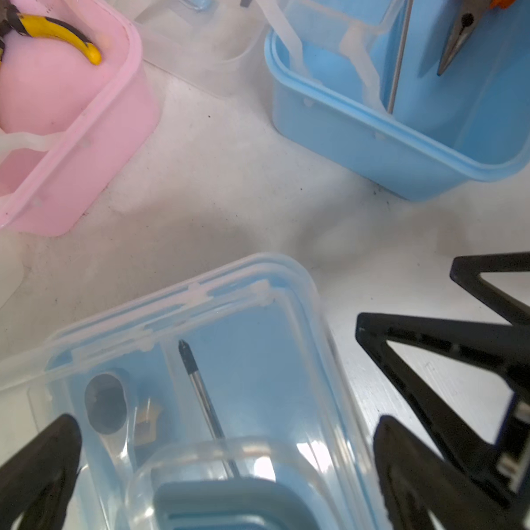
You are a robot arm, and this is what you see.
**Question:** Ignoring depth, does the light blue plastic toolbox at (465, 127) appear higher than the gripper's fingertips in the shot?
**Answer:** yes

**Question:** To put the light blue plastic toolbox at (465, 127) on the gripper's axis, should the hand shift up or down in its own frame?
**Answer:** up

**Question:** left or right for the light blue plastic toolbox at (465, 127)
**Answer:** right

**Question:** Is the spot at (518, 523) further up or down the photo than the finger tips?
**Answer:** down

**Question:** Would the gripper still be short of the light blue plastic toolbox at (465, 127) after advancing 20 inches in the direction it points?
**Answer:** no

